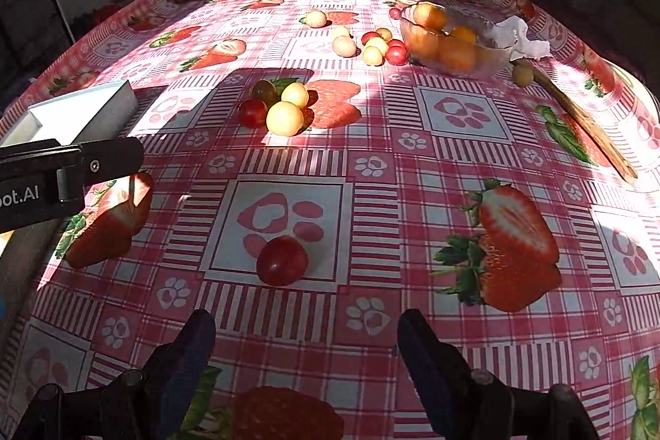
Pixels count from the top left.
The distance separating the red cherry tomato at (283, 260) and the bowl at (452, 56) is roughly 9.2 inches.
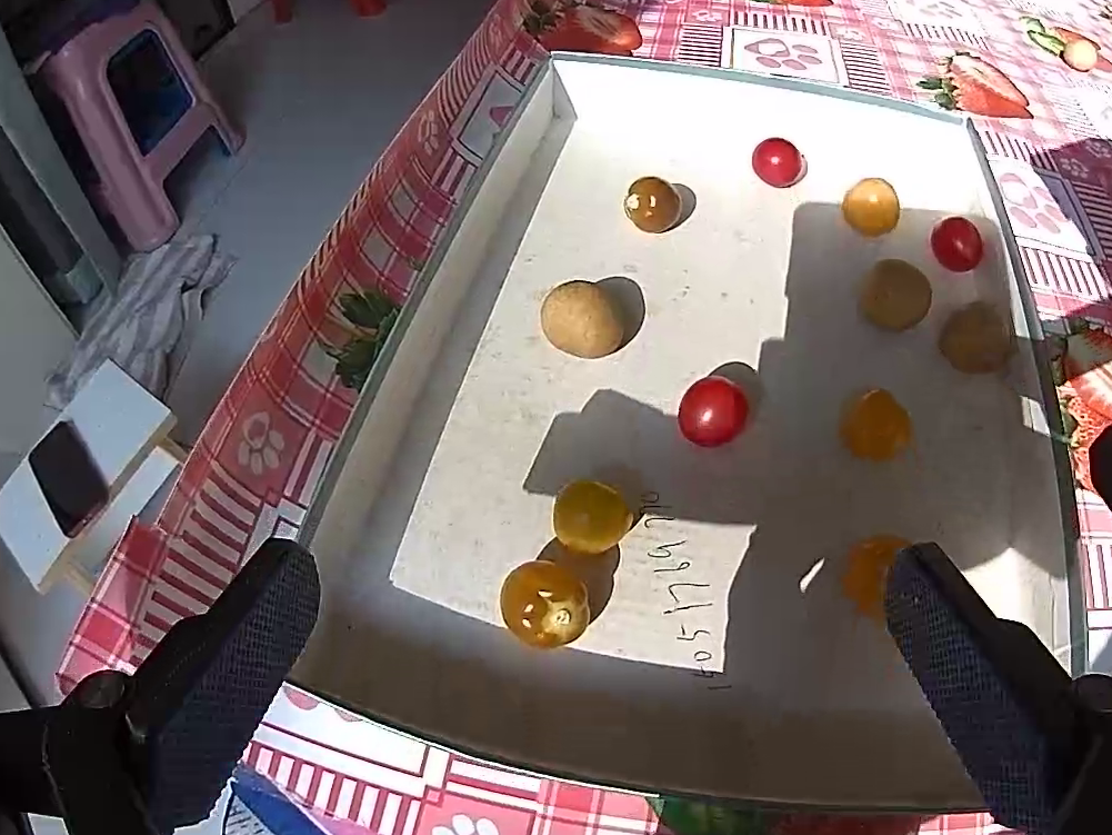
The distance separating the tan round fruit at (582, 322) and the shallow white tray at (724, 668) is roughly 4.4 inches.
